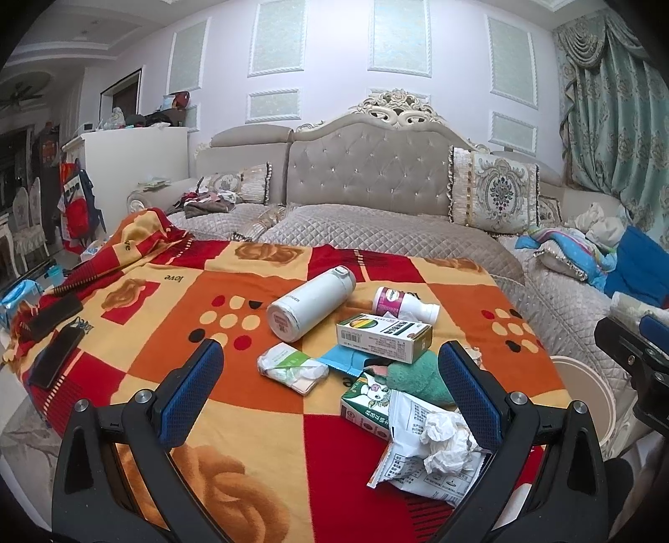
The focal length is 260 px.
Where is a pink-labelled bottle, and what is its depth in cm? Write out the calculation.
Position in the image: (403, 305)
Endpoints: (373, 299), (439, 314)
Apparent size = sqrt((439 - 373)^2 + (314 - 299)^2) = 68 px
True size ≈ 10.8 cm
Distance from the camera = focal length * true size / apparent size = 260 * 10.8 / 68 = 41.3 cm
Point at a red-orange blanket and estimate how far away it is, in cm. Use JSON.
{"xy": [234, 422], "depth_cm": 23.5}
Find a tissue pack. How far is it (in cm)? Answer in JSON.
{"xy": [293, 368], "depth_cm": 29.3}
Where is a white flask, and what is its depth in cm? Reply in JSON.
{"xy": [310, 303], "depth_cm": 36.3}
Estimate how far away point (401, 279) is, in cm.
54.8
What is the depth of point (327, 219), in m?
1.285
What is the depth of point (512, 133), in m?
1.440
